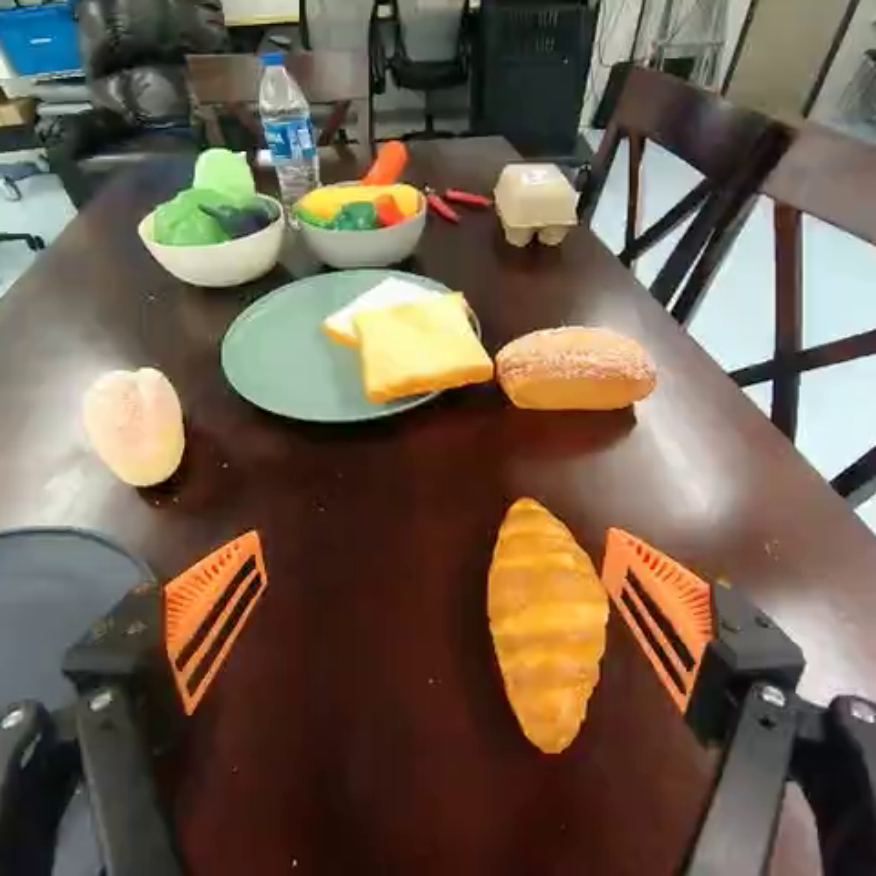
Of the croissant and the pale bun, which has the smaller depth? the croissant
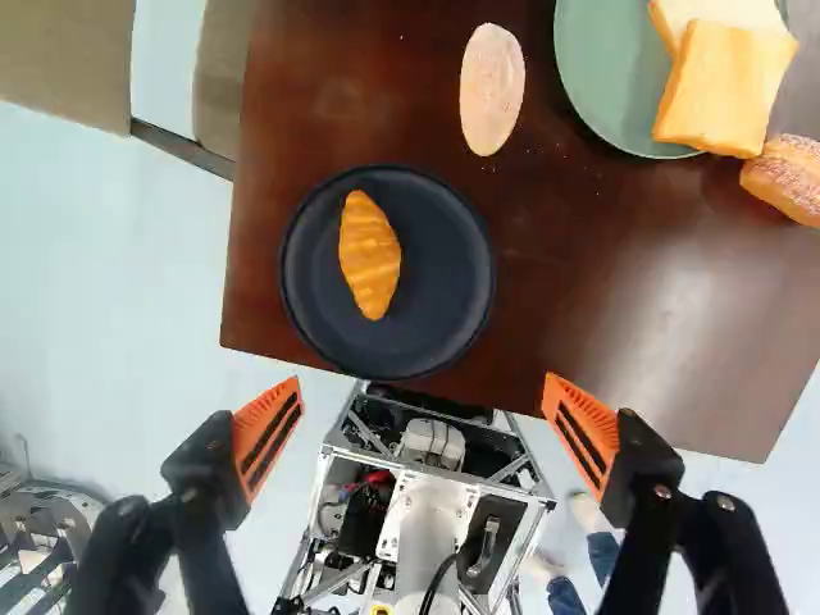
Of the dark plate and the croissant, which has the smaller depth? the croissant
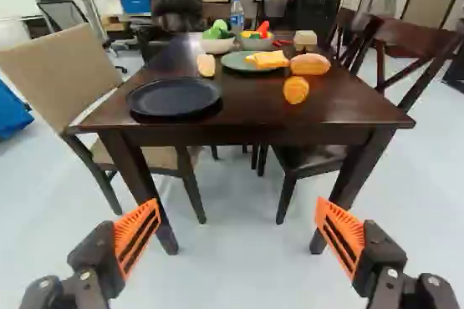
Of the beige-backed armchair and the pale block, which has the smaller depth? the beige-backed armchair
